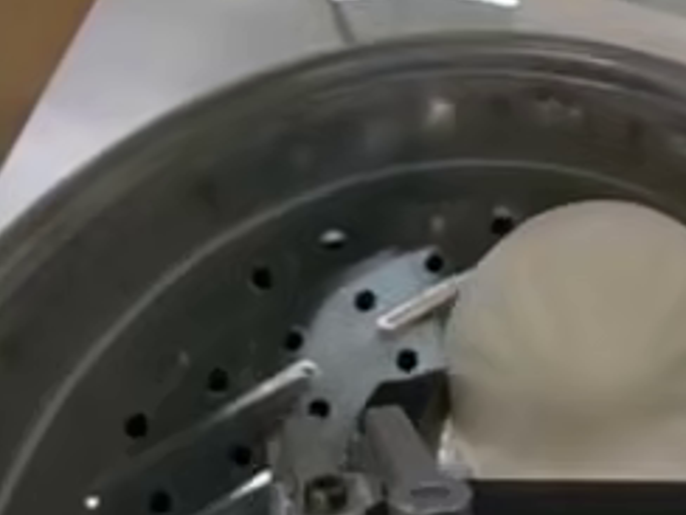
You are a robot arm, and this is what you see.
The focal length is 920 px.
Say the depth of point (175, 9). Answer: 51.1 centimeters
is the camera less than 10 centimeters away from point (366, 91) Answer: no
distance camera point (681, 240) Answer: 22.9 centimeters
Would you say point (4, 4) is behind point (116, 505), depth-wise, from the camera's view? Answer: yes
